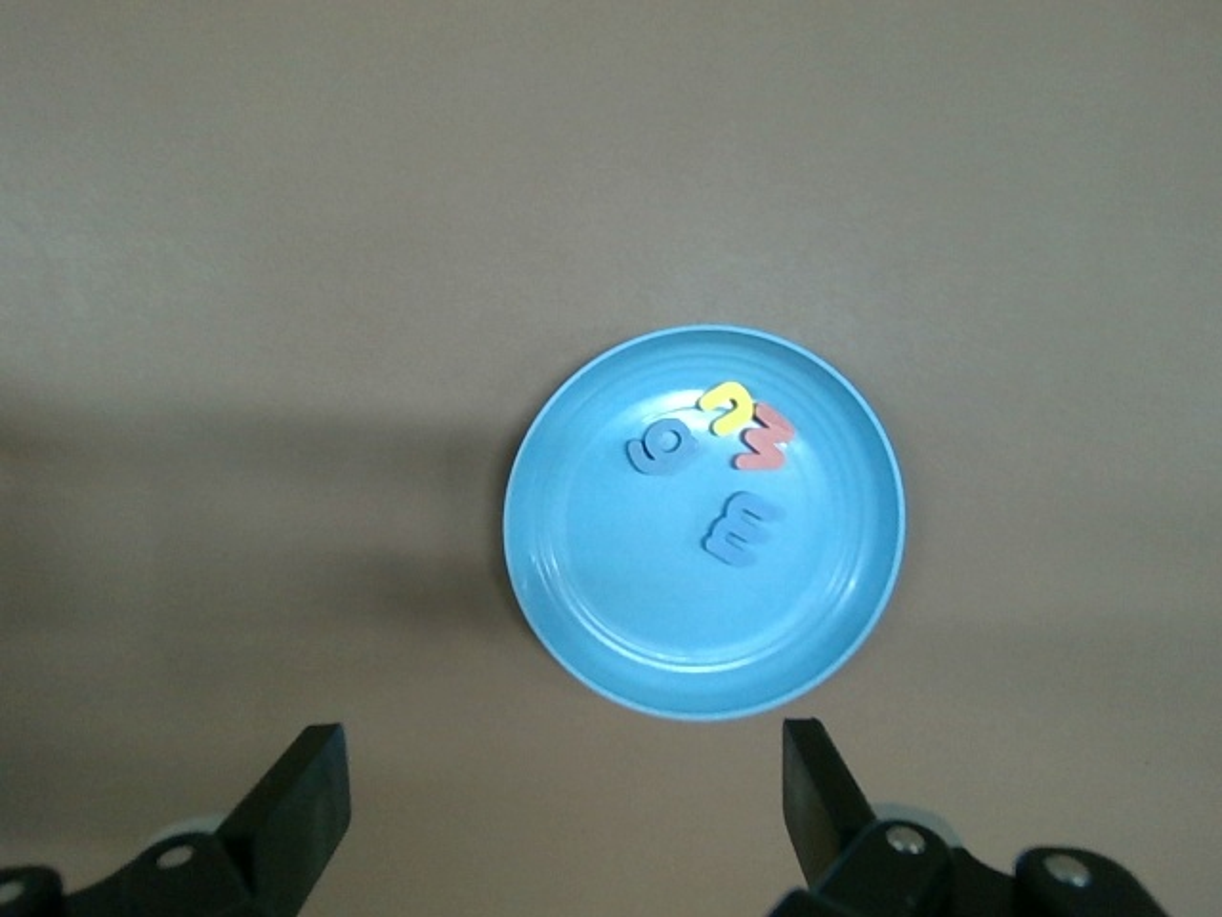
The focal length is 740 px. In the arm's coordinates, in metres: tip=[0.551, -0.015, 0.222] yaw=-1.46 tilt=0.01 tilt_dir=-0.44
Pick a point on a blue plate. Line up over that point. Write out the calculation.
Blue plate: at (650, 619)
Spot straight below the gripper: (587, 533)
Error right in the image ≈ 0.032 m
Error up in the image ≈ -0.046 m
Image right, in the arm's axes = (cos(yaw), sin(yaw)) = (cos(-1.46), sin(-1.46)) = (0.111, -0.994)
Image up, in the arm's axes = (-sin(yaw), cos(yaw)) = (0.994, 0.111)
Move = error right * image right + error up * image up = 0.032 * (0.111, -0.994) + (-0.046) * (0.994, 0.111) = (-0.042, -0.037) m
Target = tip + move = (0.551, -0.015) + (-0.042, -0.037) = (0.509, -0.052) m
Length of the move = sqrt((-0.042)^2 + (-0.037)^2) = 0.056 m
Lined up before the move (within 0.02 m)? 0.056 >= 0.02, so no
